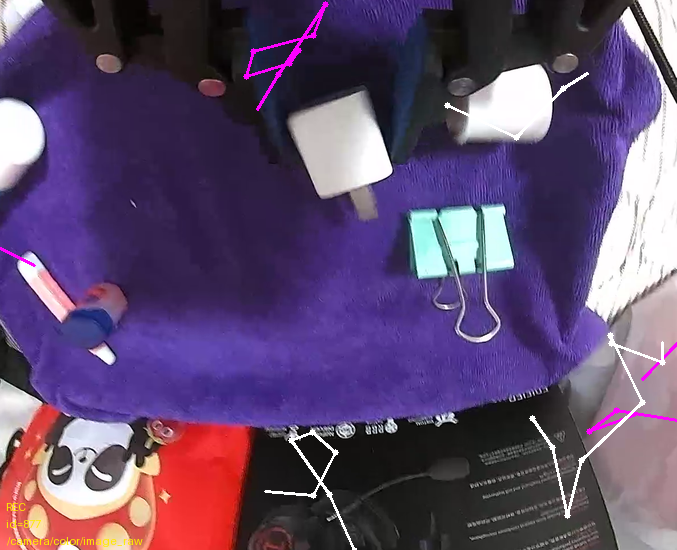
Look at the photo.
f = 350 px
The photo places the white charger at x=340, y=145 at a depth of 10.0 centimetres.
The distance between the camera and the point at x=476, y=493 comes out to 15.4 centimetres.
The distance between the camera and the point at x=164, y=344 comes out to 18.6 centimetres.
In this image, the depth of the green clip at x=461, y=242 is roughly 13.2 centimetres.
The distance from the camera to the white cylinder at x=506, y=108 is 8.9 centimetres.
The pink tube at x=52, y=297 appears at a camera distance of 16.0 centimetres.
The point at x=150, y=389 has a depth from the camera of 18.4 centimetres.
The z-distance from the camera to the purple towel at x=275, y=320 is 17.3 centimetres.
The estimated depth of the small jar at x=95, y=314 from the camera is 14.3 centimetres.
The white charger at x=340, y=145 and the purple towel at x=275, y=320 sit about 10.0 centimetres from each other.
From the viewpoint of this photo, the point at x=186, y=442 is 19.3 centimetres away.
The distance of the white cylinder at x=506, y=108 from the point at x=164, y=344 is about 20.4 centimetres.
